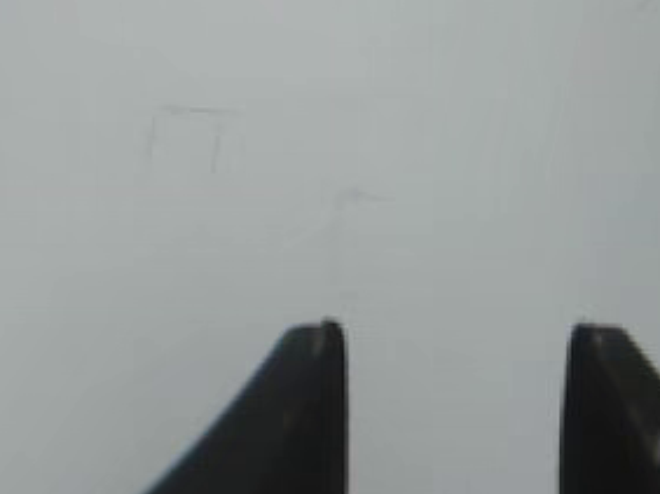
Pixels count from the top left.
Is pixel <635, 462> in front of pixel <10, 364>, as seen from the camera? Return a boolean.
true
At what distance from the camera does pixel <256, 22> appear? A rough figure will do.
48 cm
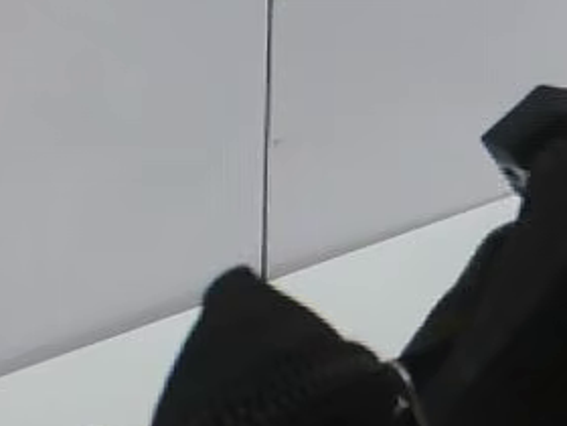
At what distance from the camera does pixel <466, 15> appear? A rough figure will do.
72 cm
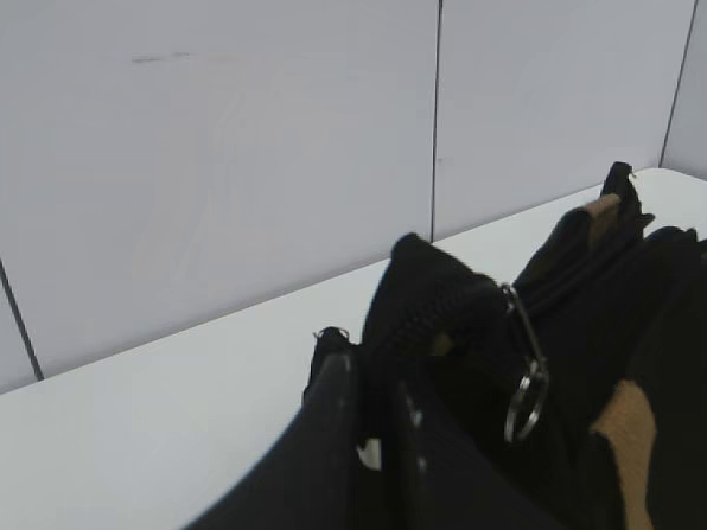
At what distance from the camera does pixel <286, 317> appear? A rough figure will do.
54 cm
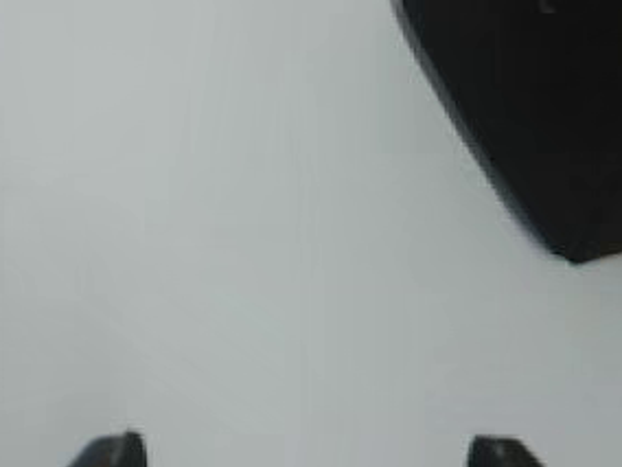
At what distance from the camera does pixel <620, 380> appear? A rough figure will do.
38 cm
